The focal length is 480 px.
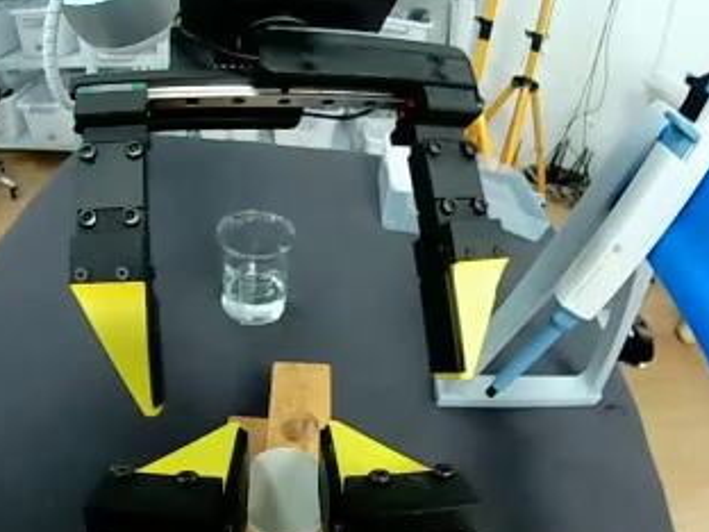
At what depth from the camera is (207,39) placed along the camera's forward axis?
5.63 inches

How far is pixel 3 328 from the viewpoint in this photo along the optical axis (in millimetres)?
352

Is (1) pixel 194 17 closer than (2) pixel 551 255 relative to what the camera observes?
Yes

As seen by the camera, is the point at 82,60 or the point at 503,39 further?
the point at 503,39

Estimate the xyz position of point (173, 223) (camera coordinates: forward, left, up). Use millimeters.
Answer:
(510, 202, 47)

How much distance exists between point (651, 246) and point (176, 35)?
0.775ft

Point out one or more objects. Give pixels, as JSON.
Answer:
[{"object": "clear glass test tube", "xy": [282, 528]}]

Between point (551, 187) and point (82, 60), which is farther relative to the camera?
point (551, 187)

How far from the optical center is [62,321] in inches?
14.80

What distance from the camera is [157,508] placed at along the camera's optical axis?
0.07 metres

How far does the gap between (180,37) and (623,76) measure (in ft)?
8.97

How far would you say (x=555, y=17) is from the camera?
2.00m

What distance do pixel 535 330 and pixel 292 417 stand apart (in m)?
0.30

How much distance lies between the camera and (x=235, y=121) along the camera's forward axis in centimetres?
15.7

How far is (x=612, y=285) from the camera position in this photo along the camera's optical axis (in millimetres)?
231

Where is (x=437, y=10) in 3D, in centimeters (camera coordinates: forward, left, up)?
(193.1, -40.7, 114.2)

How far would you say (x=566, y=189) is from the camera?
2.44m

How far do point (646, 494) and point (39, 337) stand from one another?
1.825 feet
